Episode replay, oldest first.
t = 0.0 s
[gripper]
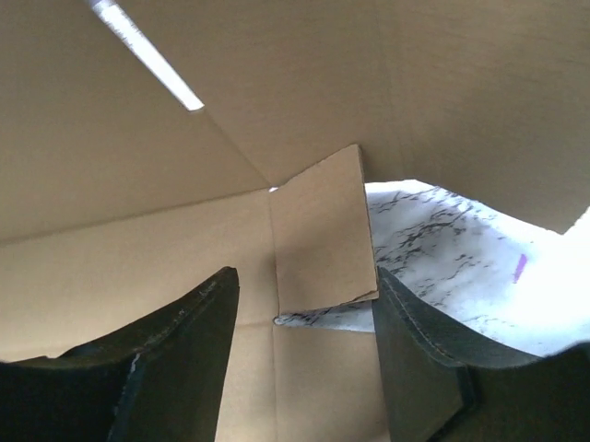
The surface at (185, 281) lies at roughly 18.7 centimetres from the camera.
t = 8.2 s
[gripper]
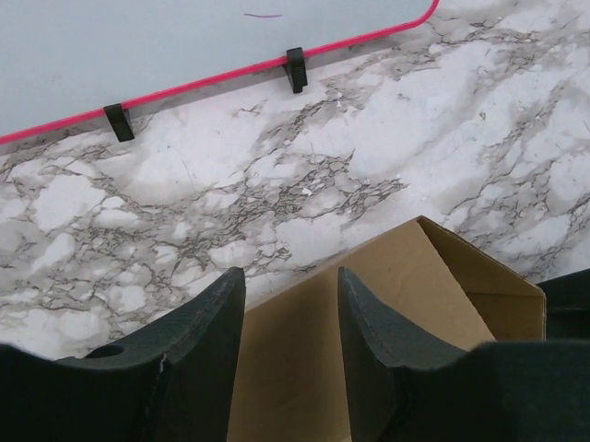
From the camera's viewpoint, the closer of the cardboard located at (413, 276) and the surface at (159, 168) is the cardboard located at (413, 276).
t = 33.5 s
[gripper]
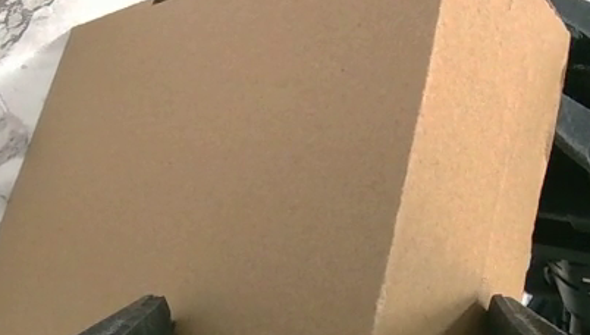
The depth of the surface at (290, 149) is 14.4 centimetres.
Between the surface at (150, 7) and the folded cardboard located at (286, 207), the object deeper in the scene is the surface at (150, 7).
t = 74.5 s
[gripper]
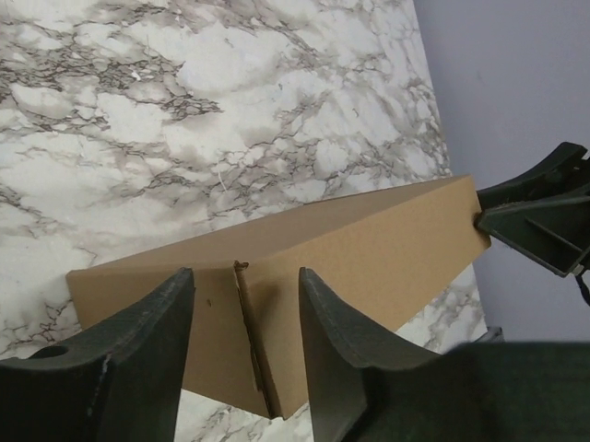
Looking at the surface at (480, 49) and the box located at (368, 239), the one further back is the surface at (480, 49).
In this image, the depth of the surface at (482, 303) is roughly 82.4 centimetres.
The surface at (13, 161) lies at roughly 25.3 centimetres from the camera.
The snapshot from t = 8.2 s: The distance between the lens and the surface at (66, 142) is 34.2 centimetres.
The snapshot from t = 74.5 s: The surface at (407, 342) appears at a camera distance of 8.0 centimetres.
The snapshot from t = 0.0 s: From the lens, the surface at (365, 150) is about 14.9 centimetres away.
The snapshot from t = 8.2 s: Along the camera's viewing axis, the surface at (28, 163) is 33.7 centimetres out.
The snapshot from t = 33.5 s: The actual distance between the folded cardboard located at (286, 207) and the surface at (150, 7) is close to 10.9 centimetres.
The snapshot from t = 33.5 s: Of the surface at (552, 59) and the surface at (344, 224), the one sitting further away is the surface at (552, 59).
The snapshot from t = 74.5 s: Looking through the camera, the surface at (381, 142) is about 62.0 centimetres away.
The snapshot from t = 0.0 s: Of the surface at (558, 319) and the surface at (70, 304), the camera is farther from the surface at (70, 304).
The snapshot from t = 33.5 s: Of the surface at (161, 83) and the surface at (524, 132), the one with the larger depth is the surface at (161, 83).
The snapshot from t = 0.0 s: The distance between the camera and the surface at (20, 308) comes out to 21.3 centimetres.
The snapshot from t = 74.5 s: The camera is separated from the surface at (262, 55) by 45.8 centimetres.
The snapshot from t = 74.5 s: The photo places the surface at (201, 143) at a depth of 37.2 centimetres.
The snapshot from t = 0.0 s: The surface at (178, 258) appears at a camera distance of 19.2 centimetres.
